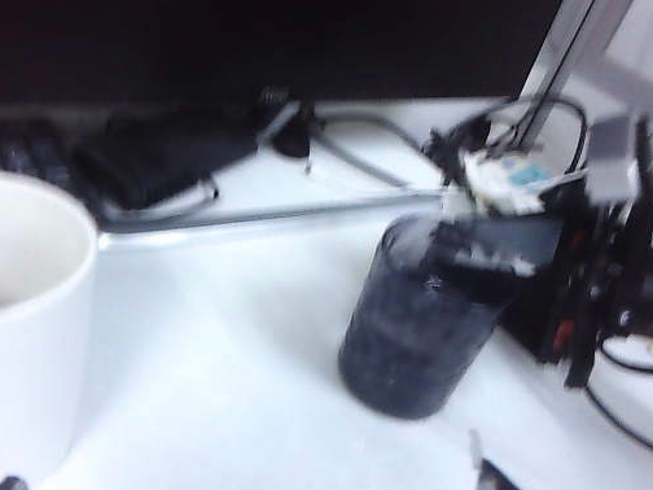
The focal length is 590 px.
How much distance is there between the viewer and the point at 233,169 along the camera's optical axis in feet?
1.689

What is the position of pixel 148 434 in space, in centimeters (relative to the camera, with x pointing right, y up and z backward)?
(-9.1, -9.7, -29.7)

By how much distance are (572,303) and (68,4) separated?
1.051ft

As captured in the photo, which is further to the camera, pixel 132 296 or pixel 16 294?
pixel 132 296

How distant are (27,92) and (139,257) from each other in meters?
0.122

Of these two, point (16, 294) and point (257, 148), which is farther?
point (257, 148)

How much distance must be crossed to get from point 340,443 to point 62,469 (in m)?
0.141

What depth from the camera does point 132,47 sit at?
0.361 m

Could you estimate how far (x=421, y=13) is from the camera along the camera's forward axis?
45.6 cm

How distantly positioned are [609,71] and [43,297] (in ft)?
2.381

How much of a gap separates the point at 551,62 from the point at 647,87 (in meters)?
0.119

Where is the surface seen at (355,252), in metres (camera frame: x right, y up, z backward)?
(0.023, -0.006, -0.467)

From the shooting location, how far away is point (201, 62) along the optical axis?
15.38 inches

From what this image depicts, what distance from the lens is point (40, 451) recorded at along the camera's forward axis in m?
0.246

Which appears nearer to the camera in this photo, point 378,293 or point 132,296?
point 378,293

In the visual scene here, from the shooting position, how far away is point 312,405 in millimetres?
339

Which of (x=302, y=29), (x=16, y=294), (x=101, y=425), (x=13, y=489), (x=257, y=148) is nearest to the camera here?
(x=13, y=489)

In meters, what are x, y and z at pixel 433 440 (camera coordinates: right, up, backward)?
(0.062, -0.113, -0.342)

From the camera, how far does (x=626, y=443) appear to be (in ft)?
1.249

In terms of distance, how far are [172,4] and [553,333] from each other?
0.963 feet

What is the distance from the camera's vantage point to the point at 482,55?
1.693 feet

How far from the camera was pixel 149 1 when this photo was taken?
349 mm

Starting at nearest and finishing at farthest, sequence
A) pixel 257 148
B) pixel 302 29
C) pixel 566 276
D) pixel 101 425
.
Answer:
pixel 101 425 < pixel 566 276 < pixel 302 29 < pixel 257 148
